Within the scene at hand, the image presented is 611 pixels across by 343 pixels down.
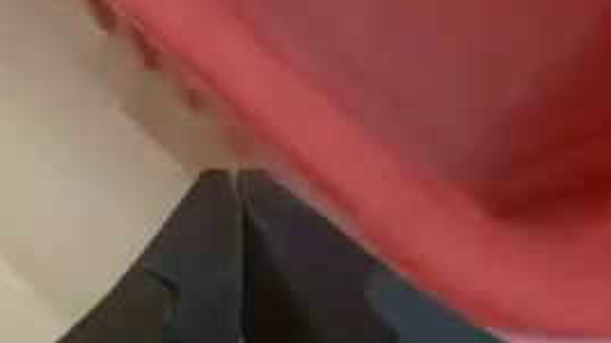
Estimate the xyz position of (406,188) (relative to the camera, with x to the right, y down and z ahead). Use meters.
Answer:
(0.024, 0.004, 0.190)

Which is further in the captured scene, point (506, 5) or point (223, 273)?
point (506, 5)

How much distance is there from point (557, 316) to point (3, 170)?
0.274 m

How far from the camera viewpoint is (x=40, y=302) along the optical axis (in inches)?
13.82

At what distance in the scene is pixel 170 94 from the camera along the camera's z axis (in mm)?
383

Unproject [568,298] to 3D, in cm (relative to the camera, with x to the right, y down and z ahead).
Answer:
(6.0, 2.9, 19.1)

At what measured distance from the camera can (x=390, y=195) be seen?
0.620ft

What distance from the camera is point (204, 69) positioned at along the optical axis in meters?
0.188

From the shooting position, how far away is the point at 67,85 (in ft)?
1.238

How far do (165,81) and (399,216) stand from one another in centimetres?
22.5

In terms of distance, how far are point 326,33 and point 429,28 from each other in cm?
5.4

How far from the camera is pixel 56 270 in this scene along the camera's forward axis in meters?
0.355

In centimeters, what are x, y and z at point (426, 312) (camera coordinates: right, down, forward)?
(1.0, 1.2, 6.9)

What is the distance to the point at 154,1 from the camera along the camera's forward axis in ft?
0.622

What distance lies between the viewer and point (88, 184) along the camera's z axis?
36.7cm

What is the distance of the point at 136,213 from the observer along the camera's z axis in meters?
0.368

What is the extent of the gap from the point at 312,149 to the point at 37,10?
25.8 centimetres

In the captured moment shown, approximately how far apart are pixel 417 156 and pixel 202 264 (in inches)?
12.55

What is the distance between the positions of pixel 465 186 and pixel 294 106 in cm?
21.0

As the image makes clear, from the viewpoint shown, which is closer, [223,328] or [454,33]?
[223,328]
